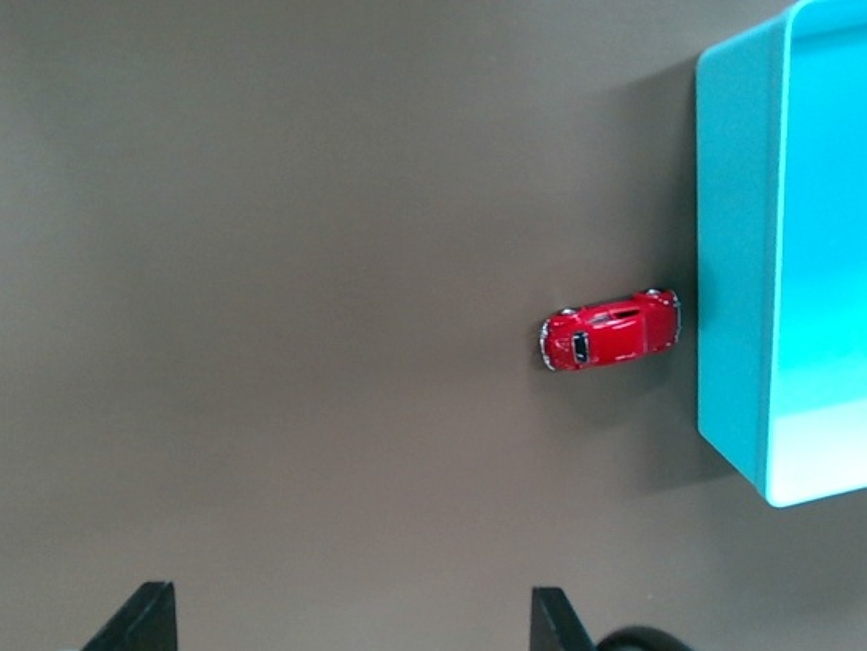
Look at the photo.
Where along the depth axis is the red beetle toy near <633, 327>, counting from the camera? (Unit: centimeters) Around 44.9 cm
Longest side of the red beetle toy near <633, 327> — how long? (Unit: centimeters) Around 10.8 cm
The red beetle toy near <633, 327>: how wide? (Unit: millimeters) Around 46 mm
